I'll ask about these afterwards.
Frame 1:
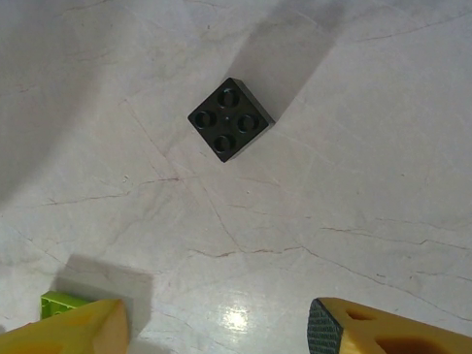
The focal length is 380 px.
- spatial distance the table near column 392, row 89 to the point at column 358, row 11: 4.1 centimetres
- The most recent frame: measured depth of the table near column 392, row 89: 18.9 centimetres
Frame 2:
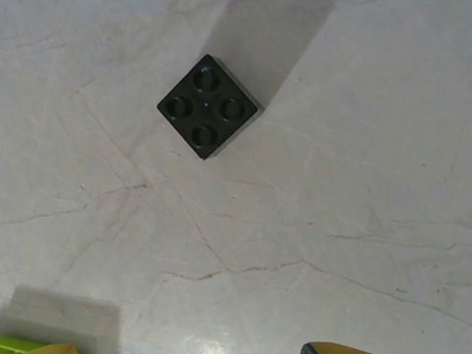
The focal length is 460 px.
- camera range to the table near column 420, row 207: 19.7 centimetres
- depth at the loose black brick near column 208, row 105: 19.0 centimetres
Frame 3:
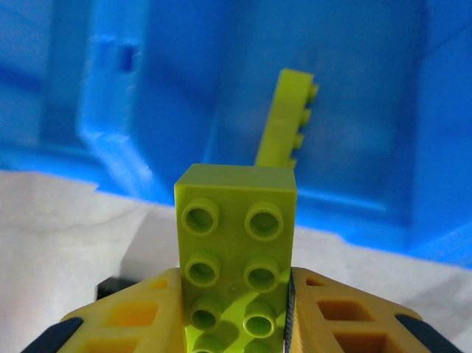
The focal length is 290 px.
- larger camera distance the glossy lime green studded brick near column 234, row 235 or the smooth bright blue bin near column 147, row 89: The smooth bright blue bin
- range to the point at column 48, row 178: 24.9 centimetres
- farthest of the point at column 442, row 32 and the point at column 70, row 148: The point at column 70, row 148
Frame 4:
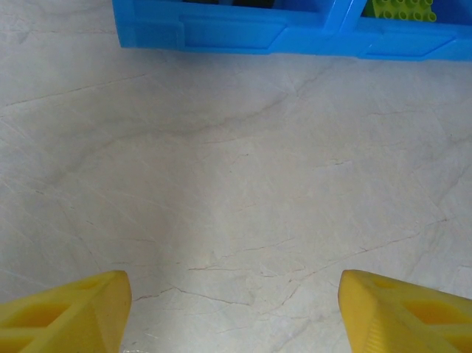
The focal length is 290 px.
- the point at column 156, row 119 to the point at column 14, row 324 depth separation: 16.0 centimetres
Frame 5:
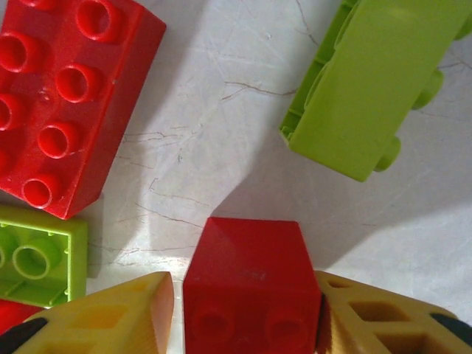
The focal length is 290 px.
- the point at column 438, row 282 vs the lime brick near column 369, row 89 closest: The lime brick near column 369, row 89
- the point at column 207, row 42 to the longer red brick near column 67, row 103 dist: 4.3 centimetres
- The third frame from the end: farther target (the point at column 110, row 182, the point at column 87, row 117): The point at column 110, row 182
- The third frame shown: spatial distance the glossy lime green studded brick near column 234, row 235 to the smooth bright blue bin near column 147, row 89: 7.5 centimetres
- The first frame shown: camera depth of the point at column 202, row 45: 21.1 centimetres
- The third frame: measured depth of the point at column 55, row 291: 25.2 centimetres
